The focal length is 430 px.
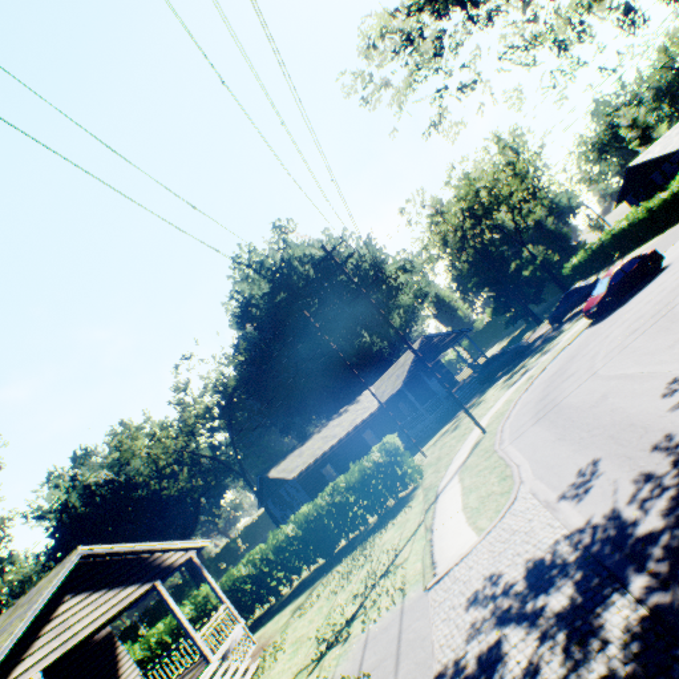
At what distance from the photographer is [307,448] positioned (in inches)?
1428

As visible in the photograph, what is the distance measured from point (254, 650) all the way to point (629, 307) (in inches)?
892

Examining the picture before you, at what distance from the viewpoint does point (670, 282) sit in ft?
60.7

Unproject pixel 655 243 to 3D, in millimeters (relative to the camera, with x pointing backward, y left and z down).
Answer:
(-33710, -25638, -7674)

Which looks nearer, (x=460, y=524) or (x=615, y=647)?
(x=615, y=647)

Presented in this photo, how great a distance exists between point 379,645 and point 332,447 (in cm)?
2607

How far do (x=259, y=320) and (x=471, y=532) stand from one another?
165ft

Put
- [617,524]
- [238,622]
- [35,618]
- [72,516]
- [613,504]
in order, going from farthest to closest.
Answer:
[72,516], [238,622], [35,618], [613,504], [617,524]

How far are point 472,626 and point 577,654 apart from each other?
2510 mm

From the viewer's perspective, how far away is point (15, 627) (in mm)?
10304

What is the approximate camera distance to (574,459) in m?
9.92

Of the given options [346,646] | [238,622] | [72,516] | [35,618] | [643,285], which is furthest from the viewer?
[72,516]

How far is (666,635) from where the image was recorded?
429 cm

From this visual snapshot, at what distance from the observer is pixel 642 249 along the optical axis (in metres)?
37.2

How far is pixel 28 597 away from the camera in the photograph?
12.5m

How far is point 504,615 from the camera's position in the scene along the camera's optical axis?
6.60m

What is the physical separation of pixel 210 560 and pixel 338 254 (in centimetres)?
5775

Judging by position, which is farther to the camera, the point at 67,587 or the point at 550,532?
the point at 67,587

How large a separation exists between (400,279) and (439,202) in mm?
14995

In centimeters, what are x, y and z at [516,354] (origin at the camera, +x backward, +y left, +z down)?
(-3218, -1371, 119)

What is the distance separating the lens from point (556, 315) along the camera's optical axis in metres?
33.4

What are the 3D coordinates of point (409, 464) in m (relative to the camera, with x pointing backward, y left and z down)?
(-20.21, -3.47, 6.11)

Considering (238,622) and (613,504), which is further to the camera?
(238,622)
